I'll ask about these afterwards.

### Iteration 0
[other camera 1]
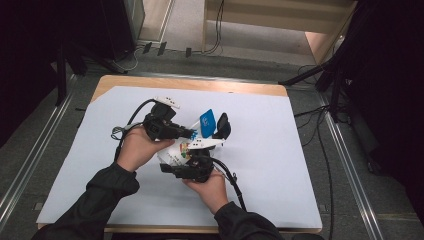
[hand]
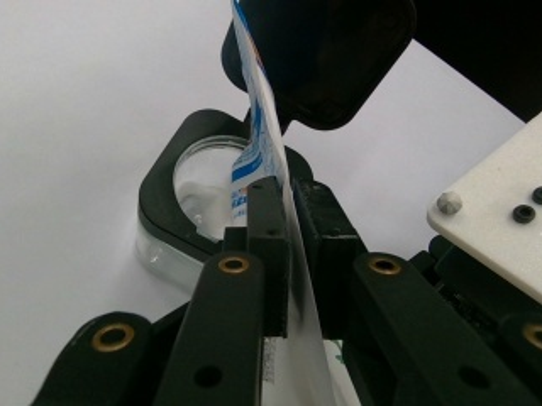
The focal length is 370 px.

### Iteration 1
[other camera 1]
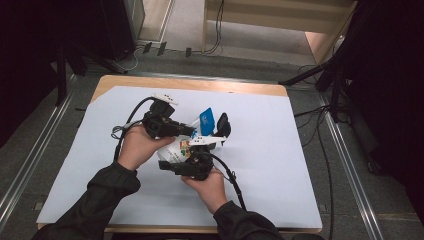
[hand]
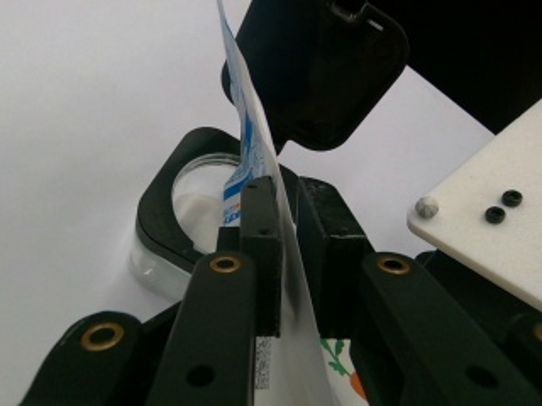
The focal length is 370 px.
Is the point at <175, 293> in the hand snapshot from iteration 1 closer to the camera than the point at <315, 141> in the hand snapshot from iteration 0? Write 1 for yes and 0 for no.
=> 1
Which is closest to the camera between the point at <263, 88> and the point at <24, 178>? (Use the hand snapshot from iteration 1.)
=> The point at <263, 88>
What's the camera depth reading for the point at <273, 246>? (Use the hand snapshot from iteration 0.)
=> 0.081 m
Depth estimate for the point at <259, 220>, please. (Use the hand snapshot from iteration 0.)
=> 0.087 m
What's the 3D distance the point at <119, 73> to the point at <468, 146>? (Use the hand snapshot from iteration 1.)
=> 0.364 m
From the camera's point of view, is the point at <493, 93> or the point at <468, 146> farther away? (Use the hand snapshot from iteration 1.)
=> The point at <493, 93>
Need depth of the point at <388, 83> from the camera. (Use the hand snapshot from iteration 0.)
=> 0.379 m
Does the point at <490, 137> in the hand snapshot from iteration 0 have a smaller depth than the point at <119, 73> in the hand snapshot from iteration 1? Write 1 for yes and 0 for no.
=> 0
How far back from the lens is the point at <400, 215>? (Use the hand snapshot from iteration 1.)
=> 0.333 m
